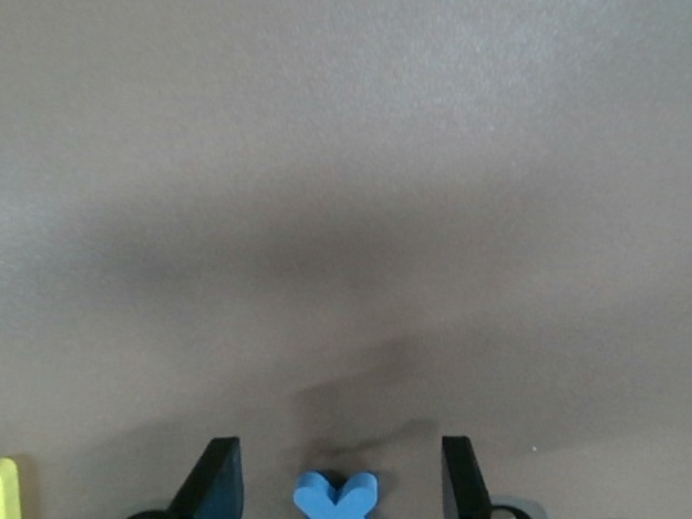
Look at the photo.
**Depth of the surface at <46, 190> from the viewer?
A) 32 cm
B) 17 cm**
B

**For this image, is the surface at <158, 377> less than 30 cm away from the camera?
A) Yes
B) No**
A

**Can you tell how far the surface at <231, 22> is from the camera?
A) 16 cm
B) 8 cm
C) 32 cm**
A

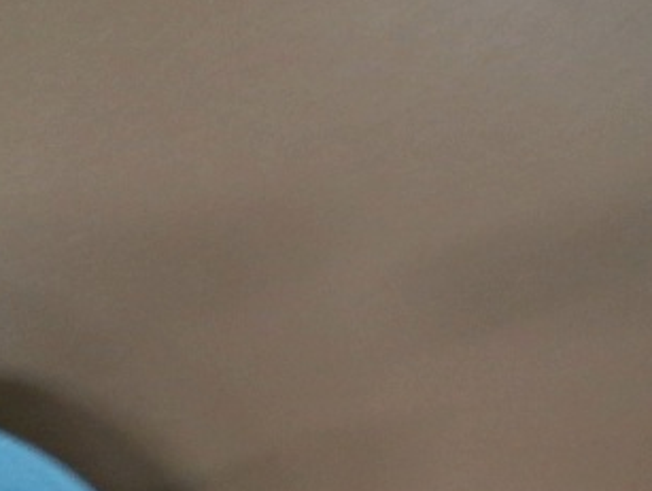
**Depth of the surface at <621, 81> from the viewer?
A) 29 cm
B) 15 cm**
A

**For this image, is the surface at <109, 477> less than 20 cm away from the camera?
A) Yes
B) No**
B

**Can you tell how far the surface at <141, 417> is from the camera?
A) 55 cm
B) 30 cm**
B

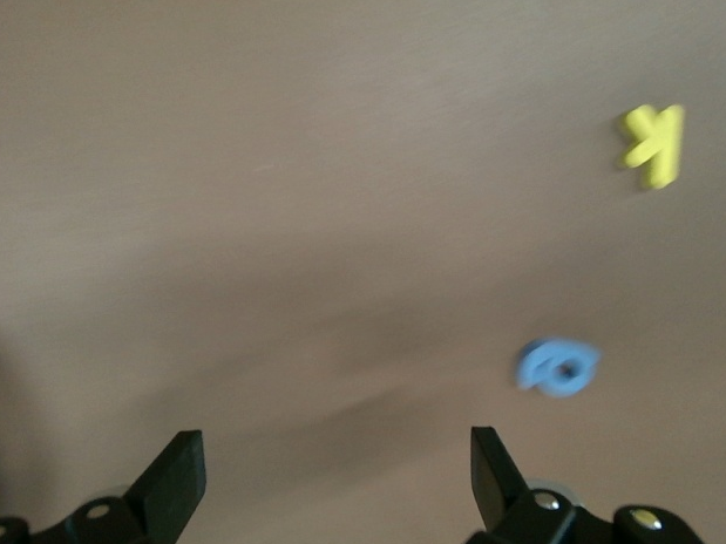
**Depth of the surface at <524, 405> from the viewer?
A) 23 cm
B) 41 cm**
A

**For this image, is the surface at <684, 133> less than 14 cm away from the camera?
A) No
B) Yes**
A

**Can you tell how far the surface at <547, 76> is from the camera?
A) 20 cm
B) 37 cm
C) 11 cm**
A

